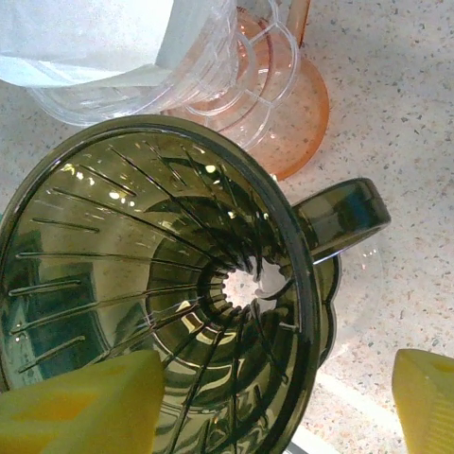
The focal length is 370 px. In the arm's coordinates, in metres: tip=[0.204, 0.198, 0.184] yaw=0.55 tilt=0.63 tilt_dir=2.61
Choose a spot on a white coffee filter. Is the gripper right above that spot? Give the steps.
White coffee filter: pixel (73, 39)
Where the gripper would land: (357, 300)
Gap right in the image ≈ -0.101 m
Gap up in the image ≈ 0.125 m
Image right, in the arm's axes = (cos(yaw), sin(yaw)) = (cos(0.55), sin(0.55)) = (0.853, 0.523)
Image up, in the arm's axes = (-sin(yaw), cos(yaw)) = (-0.523, 0.853)
Move = gap right · image right + gap up · image up = -0.101 · (0.853, 0.523) + 0.125 · (-0.523, 0.853) = (-0.152, 0.054) m
Target = tip + move = (0.204, 0.198) + (-0.152, 0.054) = (0.052, 0.252) m
Length of the move = √((-0.152)² + 0.054²) = 0.161 m
Lined up (within 0.02 m)? 0.161 ≥ 0.02, so no
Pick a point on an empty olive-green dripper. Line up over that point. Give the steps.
Empty olive-green dripper: pixel (148, 285)
Where the gripper would land: (357, 300)
Gap right in the image ≈ -0.067 m
Gap up in the image ≈ 0.019 m
Image right, in the arm's axes = (cos(yaw), sin(yaw)) = (cos(0.55), sin(0.55)) = (0.853, 0.523)
Image up, in the arm's axes = (-sin(yaw), cos(yaw)) = (-0.523, 0.853)
Move = gap right · image right + gap up · image up = -0.067 · (0.853, 0.523) + 0.019 · (-0.523, 0.853) = (-0.067, -0.019) m
Target = tip + move = (0.204, 0.198) + (-0.067, -0.019) = (0.137, 0.179) m
Length of the move = √((-0.067)² + (-0.019)²) = 0.070 m
Lined up to begin with (within 0.02 m)? 0.070 ≥ 0.02, so no
